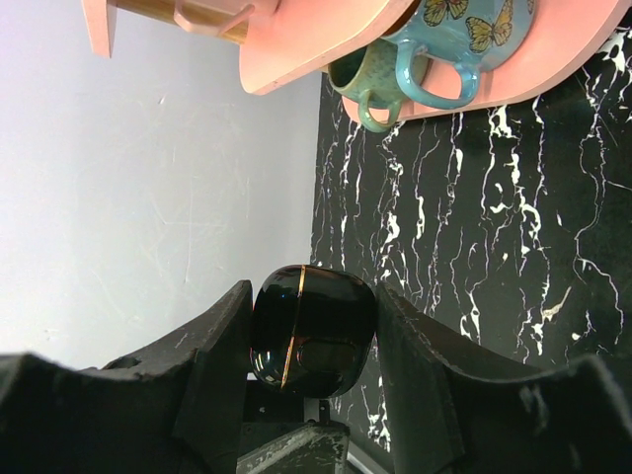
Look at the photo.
what is distance of point [538, 97] to the camera
Round it.
Answer:
Approximately 35 cm.
Point [390, 265] is how far from the camera? Round it.
Answer:
Approximately 52 cm.
I want to know how far point [54, 254] is from the camera. Round it.
Answer:
Approximately 58 cm.
For this photo, is point [426, 142] or point [155, 107] closer to the camera?
Answer:
Point [426, 142].
Report the depth value at point [350, 187]. Round it.
Answer:
Approximately 62 cm.
How far off is point [143, 310] from whoever took this picture? Round it.
Answer:
Approximately 64 cm.
